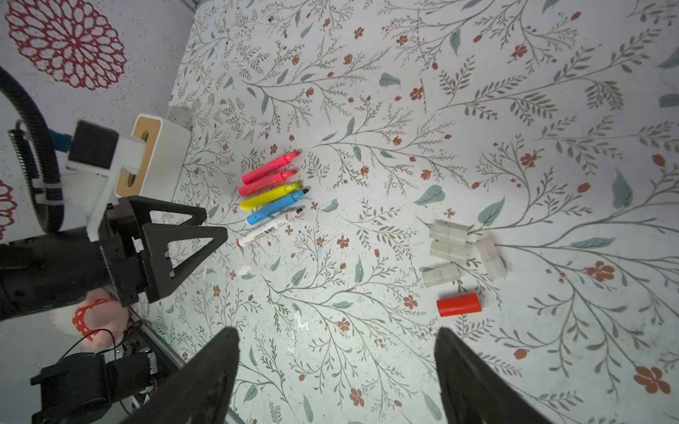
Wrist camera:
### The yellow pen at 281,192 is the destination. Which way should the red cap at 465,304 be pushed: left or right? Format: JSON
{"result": "left"}

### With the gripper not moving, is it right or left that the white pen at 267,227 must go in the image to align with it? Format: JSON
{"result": "right"}

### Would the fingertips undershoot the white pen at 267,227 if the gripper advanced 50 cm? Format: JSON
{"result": false}

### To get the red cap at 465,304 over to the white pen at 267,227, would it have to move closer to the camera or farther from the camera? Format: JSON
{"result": "farther"}

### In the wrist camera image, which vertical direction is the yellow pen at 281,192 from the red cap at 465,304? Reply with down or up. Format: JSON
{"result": "up"}

